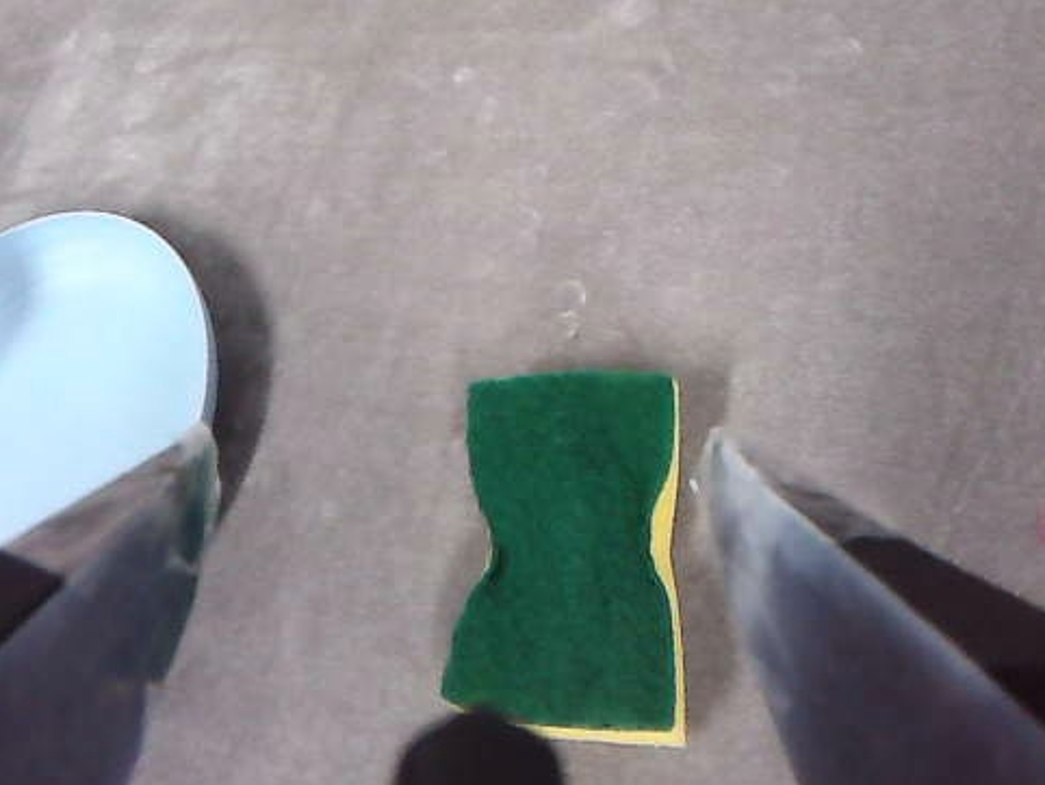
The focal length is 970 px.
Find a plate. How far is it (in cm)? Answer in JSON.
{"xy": [16, 406], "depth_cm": 43.1}
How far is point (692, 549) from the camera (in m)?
0.30
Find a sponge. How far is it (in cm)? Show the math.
Position in the image: (575, 547)
Endpoints: (563, 371), (563, 738)
Apparent size = 738 - 371 = 367 px
Real size: about 10.3 cm
Depth = focal length * real size / apparent size = 970 * 10.3 / 367 = 27.2 cm
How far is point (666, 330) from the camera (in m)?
0.34
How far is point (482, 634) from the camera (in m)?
0.28
